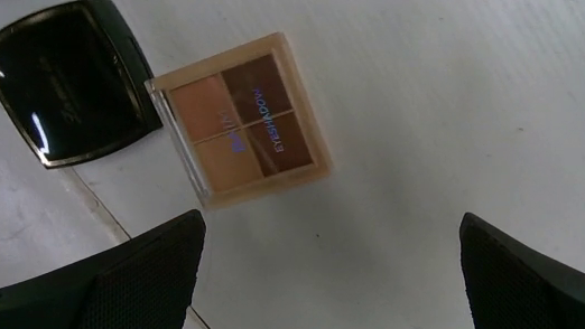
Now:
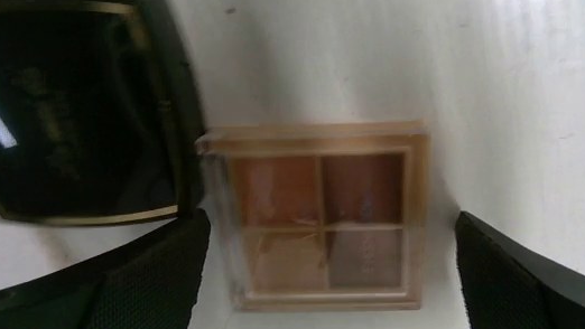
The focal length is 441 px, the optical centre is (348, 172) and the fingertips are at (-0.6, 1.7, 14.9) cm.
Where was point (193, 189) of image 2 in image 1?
[150, 119]
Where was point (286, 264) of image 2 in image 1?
[228, 163]
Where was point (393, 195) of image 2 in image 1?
[277, 87]
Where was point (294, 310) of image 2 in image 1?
[245, 200]
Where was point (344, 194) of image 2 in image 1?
[245, 95]
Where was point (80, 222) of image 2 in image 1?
[88, 156]
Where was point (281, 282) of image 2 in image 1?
[230, 179]
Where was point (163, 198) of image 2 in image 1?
[131, 123]
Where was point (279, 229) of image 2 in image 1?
[214, 136]
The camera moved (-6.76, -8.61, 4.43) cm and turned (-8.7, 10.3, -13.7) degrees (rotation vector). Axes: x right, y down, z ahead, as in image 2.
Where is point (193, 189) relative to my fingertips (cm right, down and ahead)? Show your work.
In image 1: (150, 119)
Lens distortion: small
Without the rotation = (150, 119) rotated by (8.7, -10.3, 13.7) degrees = (65, -23)
Shift in y = -23 - 189 = -212 px
Pixels from centre = -23 - 172 = -195 px
Depth = (focal length · move down - pixels from centre · move ahead) / shift = (441 · (-8.61) - (-195) · 4.43) / (-212) = (-3797.01 - (-863.85)) / (-212) = -2933.16 / (-212) = 13.8 cm
Right of the camera = (x - centre x) · depth / focal length = (193 - 348) · 13.8 / 441 = -4.9 cm
Down from the camera = (y - centre y) · depth / focal length = (189 - 172) · 13.8 / 441 = 0.5 cm
From the fingertips = (right, down, depth) - fingertips = (-4.9, 0.5, 13.8) - (-0.6, 1.7, 14.9) = (-4.3, -1.2, -1.1) cm
Would closing now pinch that exact spot? maybe
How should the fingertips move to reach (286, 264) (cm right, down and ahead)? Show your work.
In image 1: (228, 163)
Lens distortion: small
Without the rotation = (228, 163) rotated by (8.7, -10.3, 13.7) degrees = (149, 52)
Shift in y = 52 - 264 = -212 px
Pixels from centre = 52 - 172 = -120 px
Depth = (focal length · move down - pixels from centre · move ahead) / shift = (441 · (-8.61) - (-120) · 4.43) / (-212) = (-3797.01 - (-531.6)) / (-212) = -3265.41 / (-212) = 15.4 cm
Right of the camera = (x - centre x) · depth / focal length = (286 - 348) · 15.4 / 441 = -2.2 cm
Down from the camera = (y - centre y) · depth / focal length = (264 - 172) · 15.4 / 441 = 3.2 cm
From the fingertips = (right, down, depth) - fingertips = (-2.2, 3.2, 15.4) - (-0.6, 1.7, 14.9) = (-1.6, 1.5, 0.5) cm
Would closing now pinch that exact spot? maybe
